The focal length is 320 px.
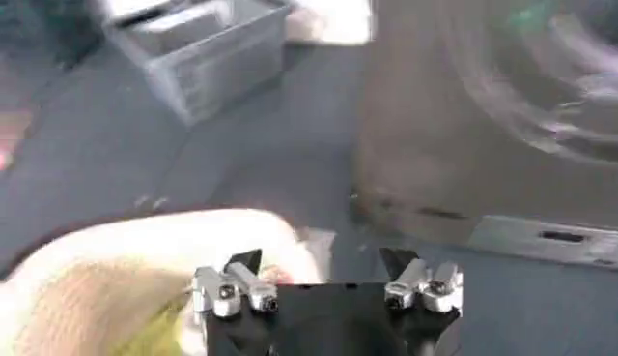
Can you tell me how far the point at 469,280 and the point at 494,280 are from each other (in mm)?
34

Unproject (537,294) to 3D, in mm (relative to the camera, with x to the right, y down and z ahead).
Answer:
(307, 154, 420)

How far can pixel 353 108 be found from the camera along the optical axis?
2.433 ft

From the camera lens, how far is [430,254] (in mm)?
472

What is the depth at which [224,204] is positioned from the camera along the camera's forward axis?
0.577 metres

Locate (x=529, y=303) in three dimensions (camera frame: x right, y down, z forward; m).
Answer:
(0.291, 0.163, 0.413)

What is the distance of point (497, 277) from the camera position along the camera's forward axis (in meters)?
0.439

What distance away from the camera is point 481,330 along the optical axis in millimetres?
394

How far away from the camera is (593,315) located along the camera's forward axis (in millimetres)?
397

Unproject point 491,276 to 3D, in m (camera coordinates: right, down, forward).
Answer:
(0.257, 0.136, 0.441)

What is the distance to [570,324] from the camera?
39.2 cm

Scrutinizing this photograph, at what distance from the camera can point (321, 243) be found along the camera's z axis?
1.644ft

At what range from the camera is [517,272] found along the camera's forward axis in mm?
443
